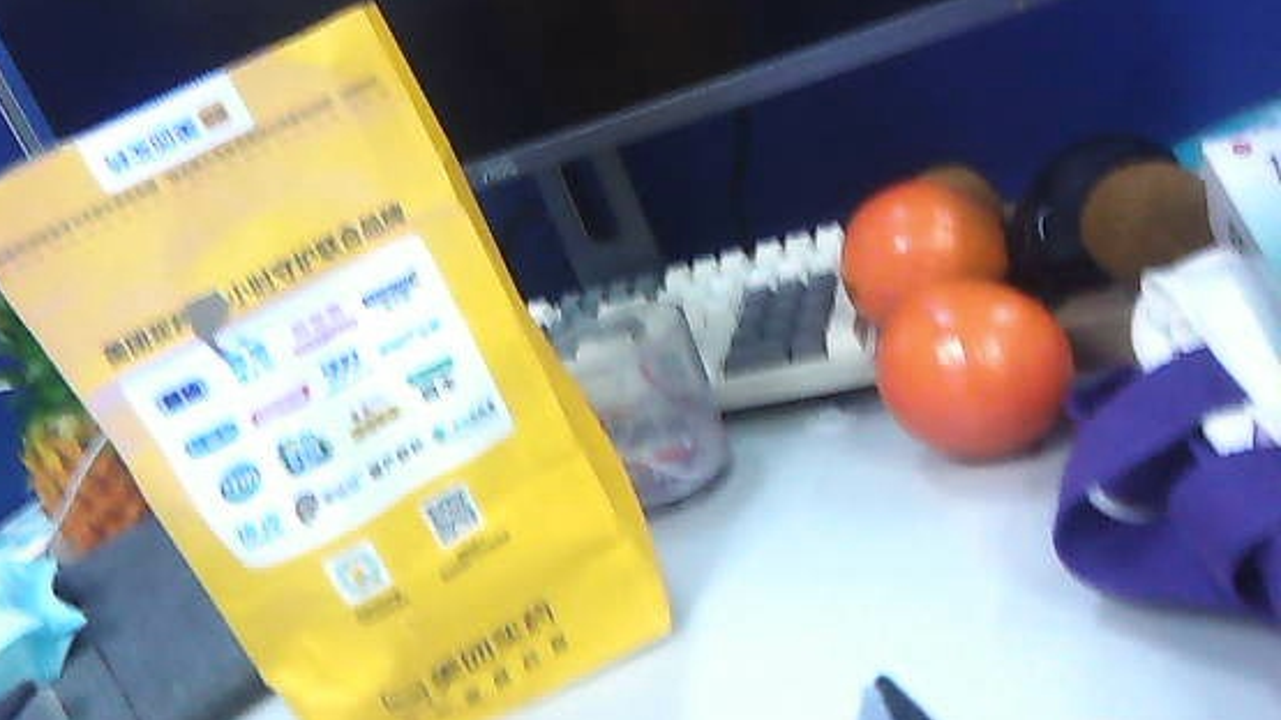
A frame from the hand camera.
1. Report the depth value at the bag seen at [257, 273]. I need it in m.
0.365
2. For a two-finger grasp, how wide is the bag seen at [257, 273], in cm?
15.6
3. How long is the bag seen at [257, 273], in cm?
27.2
